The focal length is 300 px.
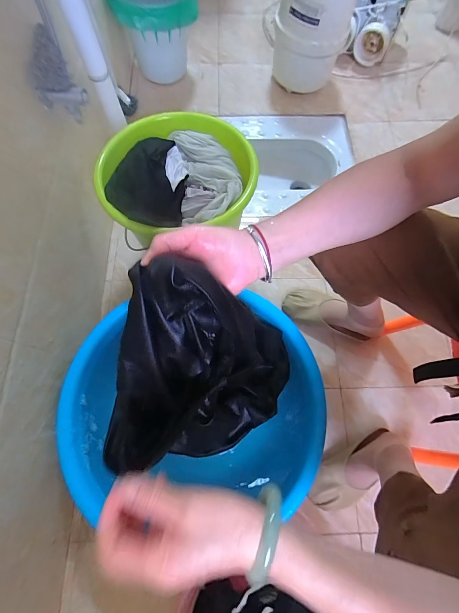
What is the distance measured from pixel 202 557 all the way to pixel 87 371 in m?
0.477

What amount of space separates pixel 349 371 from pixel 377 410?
0.355 feet

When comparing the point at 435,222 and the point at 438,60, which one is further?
the point at 438,60

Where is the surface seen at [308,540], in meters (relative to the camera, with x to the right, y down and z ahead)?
(0.065, 0.190, 0.247)

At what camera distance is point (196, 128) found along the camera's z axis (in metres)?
0.645

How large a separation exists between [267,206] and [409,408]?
672 millimetres

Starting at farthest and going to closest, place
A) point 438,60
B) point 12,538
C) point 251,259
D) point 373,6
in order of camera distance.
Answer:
1. point 438,60
2. point 373,6
3. point 12,538
4. point 251,259

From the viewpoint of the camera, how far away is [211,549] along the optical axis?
0.740 ft

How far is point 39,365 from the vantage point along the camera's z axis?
0.558m

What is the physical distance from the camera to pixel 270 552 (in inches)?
9.28

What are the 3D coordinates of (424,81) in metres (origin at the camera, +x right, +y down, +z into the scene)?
(0.696, -0.804, 1.031)

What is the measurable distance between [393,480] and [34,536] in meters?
0.622

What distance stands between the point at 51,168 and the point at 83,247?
19.0 cm

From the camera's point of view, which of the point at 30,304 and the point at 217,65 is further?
the point at 217,65

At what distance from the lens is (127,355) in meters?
0.303

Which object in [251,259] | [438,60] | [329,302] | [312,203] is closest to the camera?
[251,259]

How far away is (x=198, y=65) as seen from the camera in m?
1.090

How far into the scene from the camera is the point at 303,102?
3.391 feet

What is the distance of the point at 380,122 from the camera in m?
1.020

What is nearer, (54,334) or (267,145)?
(54,334)

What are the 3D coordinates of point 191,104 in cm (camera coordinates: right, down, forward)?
(-13.8, -75.1, 109.4)

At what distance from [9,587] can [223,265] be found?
0.611 meters

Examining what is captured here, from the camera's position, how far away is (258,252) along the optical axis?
30.9 cm
